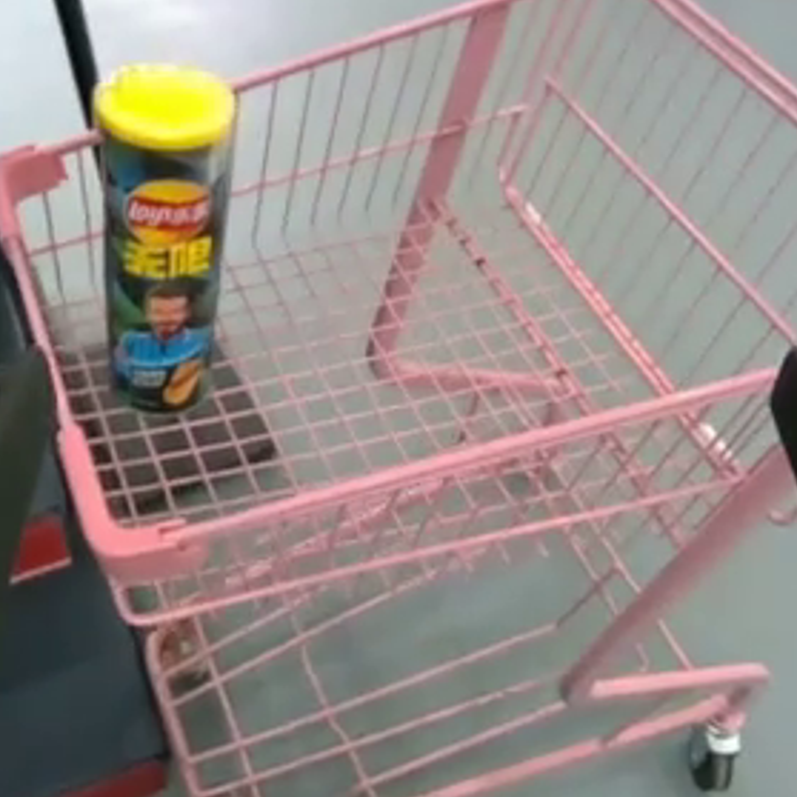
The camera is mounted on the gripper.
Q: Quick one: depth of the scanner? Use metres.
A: Scanner not found
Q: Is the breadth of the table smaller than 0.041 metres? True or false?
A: Table not visible
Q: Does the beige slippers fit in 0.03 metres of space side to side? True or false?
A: Not visible
